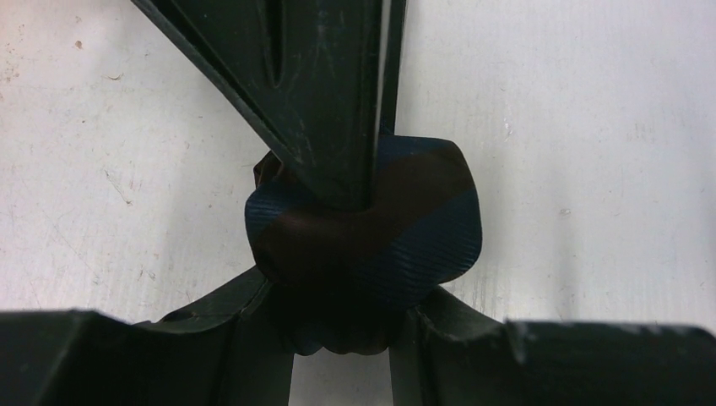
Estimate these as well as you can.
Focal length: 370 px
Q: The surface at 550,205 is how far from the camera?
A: Approximately 161 mm.
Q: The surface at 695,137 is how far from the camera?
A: Approximately 165 mm.
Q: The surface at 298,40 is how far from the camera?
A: Approximately 71 mm.
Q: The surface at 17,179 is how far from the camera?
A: Approximately 170 mm.
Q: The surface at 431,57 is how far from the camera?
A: Approximately 178 mm.
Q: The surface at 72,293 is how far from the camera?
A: Approximately 158 mm.
